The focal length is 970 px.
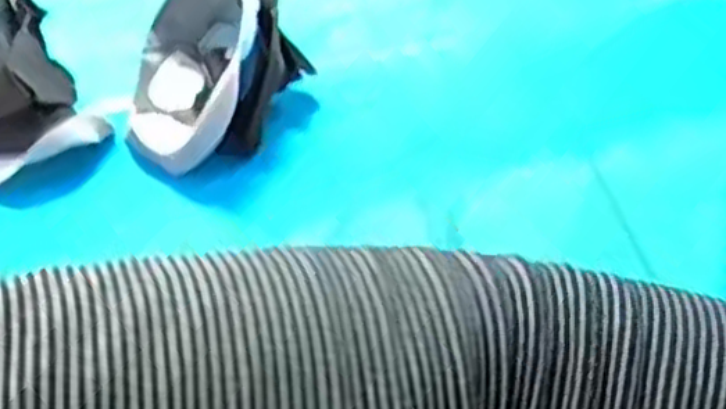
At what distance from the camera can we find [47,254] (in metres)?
0.806

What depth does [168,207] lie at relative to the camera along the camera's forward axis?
0.845 meters

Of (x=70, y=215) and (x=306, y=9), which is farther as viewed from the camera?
(x=306, y=9)

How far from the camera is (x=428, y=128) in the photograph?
92.6cm

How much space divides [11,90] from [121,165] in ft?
0.378

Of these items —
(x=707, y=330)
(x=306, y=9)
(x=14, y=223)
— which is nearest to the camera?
(x=707, y=330)

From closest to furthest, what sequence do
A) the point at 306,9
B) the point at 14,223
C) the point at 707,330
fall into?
1. the point at 707,330
2. the point at 14,223
3. the point at 306,9

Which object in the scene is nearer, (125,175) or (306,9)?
(125,175)

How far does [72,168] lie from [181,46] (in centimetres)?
20.5

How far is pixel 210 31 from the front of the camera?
100.3 centimetres

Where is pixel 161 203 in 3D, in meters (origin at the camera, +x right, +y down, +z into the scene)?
(-0.177, -0.001, 0.849)

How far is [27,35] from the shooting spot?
36.78 inches

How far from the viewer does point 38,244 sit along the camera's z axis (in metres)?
0.813

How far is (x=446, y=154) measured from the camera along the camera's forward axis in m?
0.925

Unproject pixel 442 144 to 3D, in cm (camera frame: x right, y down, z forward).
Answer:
(7.5, -5.7, 92.8)

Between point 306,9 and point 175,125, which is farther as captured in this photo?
point 306,9

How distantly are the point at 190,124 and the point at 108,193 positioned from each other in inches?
3.88

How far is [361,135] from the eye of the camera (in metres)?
0.918

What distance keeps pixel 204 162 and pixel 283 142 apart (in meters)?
0.087

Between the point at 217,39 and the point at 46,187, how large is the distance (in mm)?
250

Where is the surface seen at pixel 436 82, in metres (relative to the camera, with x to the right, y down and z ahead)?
(0.071, -0.117, 0.936)

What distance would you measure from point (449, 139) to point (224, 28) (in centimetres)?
26.4

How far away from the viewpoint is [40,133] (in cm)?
85.6
